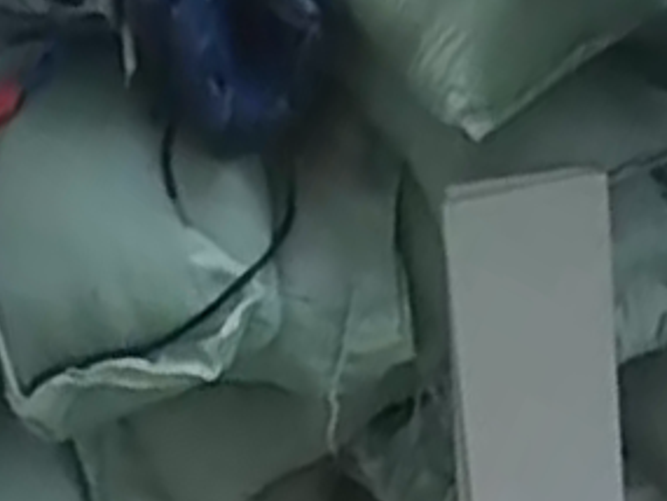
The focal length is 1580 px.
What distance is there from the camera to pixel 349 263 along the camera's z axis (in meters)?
1.29

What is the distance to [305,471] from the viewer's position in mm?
1380

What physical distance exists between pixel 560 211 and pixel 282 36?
262mm

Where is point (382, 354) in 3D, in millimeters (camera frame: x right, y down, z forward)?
(40, 85, 1295)

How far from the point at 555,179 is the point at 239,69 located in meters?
0.27

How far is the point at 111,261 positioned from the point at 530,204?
33.1 centimetres

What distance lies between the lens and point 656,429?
54.54 inches

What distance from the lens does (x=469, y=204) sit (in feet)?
4.09

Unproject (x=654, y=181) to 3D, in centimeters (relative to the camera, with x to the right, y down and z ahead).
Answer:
(27.9, -5.9, 140.8)

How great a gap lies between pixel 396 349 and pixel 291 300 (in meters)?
0.10

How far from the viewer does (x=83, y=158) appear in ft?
4.06

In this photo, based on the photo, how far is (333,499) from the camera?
141.0 centimetres

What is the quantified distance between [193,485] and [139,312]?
206mm

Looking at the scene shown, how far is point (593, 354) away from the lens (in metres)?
1.33

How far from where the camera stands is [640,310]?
1356mm

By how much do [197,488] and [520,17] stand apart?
1.584 ft

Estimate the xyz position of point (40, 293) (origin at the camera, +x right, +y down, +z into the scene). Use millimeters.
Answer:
(-230, 34, 1237)

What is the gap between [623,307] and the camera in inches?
52.58
